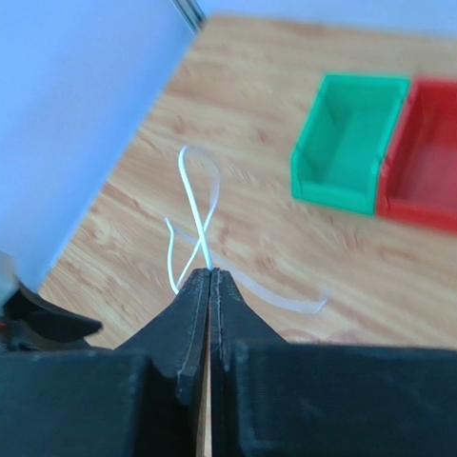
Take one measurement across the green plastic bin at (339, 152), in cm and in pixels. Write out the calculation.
Physical size ≈ 18.4 cm
Edge pixels: (327, 204), (363, 75)
Size in pixels = sqrt((363 - 327)^2 + (204 - 75)^2) = 134 px
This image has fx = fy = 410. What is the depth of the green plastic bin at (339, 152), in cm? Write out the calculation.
Distance from the camera = focal length * physical size / size in pixels = 410 * 18.4 / 134 = 56.3 cm
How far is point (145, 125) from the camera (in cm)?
86.2
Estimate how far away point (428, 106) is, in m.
0.543
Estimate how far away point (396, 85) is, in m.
0.535
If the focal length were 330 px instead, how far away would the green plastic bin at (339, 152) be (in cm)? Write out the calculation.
Distance from the camera = focal length * physical size / size in pixels = 330 * 18.4 / 134 = 45.3 cm
